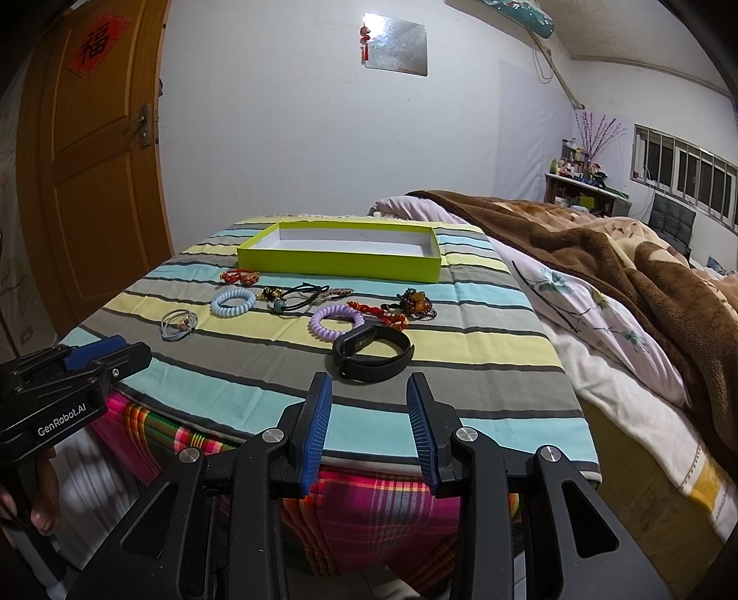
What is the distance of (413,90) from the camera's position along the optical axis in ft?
4.170

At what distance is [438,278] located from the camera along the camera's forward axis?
35.1 cm

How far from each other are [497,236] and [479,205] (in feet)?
0.591

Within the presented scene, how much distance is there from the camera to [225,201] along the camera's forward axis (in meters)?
1.272

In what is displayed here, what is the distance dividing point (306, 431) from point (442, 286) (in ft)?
0.975

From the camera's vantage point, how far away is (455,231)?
0.549 metres

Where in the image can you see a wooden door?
(92,162)

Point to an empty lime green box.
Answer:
[342, 252]

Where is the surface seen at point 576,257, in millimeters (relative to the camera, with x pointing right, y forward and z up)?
(516, 550, 128)

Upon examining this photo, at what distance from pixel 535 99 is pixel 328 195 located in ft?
6.235

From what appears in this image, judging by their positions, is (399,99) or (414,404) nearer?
(414,404)

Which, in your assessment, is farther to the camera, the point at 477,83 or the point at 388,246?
the point at 477,83

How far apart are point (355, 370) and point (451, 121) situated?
182.4 centimetres

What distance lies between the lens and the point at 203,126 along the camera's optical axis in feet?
3.337

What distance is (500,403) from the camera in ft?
0.612

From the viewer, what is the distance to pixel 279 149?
123.6 cm

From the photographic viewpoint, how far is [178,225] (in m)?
1.230

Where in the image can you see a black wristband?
(372,353)

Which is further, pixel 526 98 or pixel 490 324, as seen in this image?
pixel 526 98

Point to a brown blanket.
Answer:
[623,259]

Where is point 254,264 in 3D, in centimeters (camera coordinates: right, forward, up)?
(-15.8, 37.3, 6.4)
